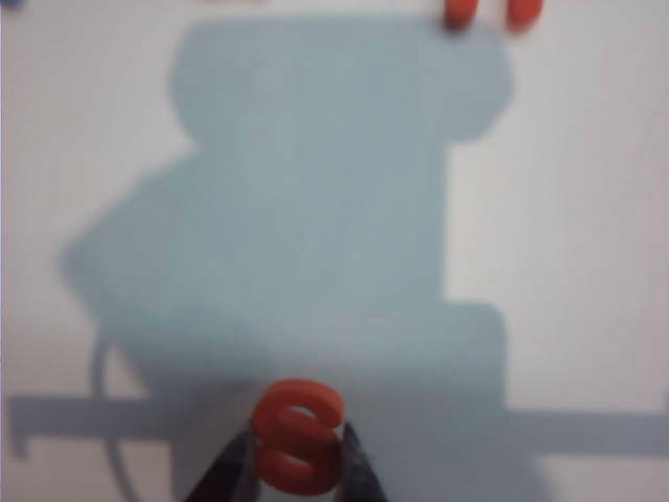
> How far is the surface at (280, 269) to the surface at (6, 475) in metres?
0.101
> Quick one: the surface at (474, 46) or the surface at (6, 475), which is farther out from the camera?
surface at (6, 475)
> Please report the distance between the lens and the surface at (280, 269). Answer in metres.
0.124
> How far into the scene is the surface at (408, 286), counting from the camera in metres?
0.122
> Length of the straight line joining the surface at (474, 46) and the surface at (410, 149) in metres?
0.028
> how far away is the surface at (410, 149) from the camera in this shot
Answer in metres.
0.118
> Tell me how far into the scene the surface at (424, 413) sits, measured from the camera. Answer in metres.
0.127
